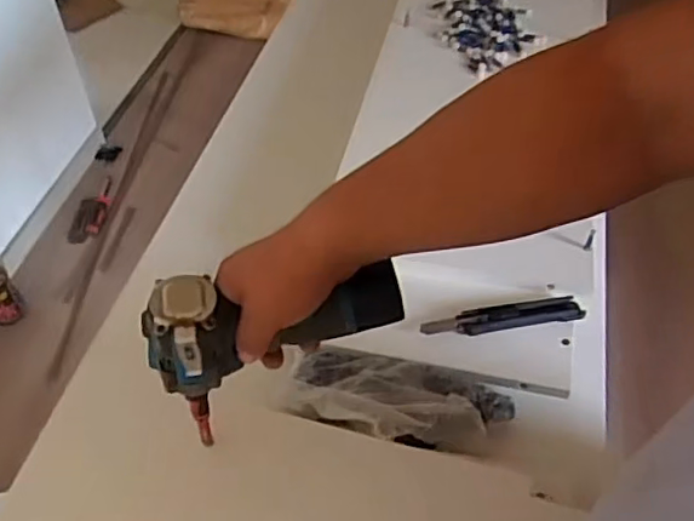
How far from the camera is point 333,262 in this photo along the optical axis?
513 mm

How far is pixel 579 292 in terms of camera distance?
86.8cm

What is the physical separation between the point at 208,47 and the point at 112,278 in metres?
1.106

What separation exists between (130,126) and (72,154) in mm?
205

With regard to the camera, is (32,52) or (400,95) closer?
(400,95)

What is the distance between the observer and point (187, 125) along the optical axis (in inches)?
98.20

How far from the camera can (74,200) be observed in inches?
88.71

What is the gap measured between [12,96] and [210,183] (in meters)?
1.243

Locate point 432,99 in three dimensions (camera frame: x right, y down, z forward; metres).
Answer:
(0.139, -0.259, 1.167)

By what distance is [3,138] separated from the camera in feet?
7.225

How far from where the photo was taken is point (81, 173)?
7.508 feet

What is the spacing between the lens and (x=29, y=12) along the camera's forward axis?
2252 mm

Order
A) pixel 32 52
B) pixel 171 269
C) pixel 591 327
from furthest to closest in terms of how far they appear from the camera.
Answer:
1. pixel 32 52
2. pixel 171 269
3. pixel 591 327

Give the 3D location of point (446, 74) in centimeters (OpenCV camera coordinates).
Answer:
(16.5, -30.8, 119.8)

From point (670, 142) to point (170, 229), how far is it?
901 millimetres

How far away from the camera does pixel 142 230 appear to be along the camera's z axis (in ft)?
7.233

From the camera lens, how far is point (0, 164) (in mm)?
2196

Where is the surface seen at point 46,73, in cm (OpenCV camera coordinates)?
(-95.4, -59.5, 232.5)

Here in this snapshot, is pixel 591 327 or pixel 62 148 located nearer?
pixel 591 327

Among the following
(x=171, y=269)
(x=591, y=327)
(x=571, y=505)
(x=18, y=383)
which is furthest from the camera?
(x=18, y=383)

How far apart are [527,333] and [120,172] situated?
180.3cm

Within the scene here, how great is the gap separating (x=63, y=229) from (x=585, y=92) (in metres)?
1.904

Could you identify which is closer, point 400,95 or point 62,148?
point 400,95
